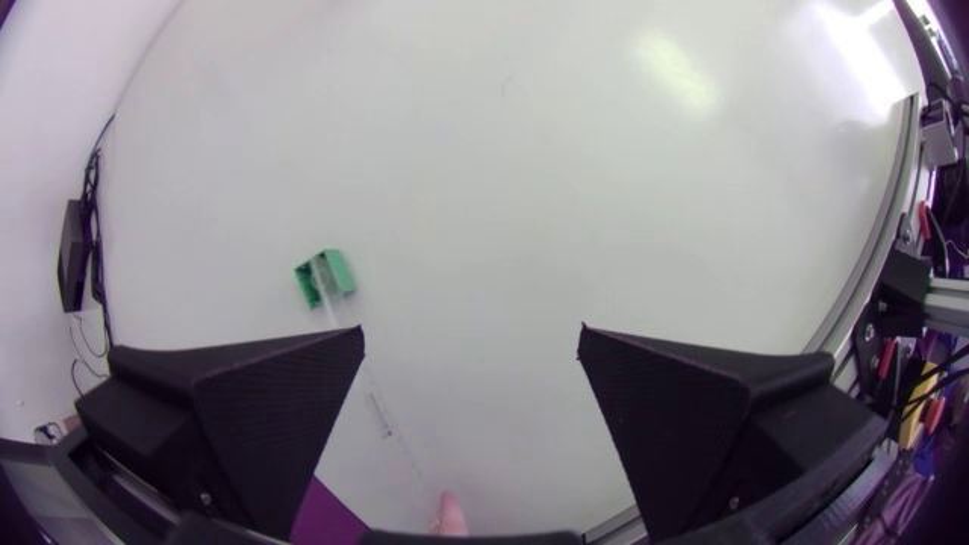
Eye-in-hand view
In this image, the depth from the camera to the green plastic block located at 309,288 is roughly 23.4cm.
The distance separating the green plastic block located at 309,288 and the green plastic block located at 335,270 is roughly 3.1cm.
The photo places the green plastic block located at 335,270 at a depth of 22.4cm.
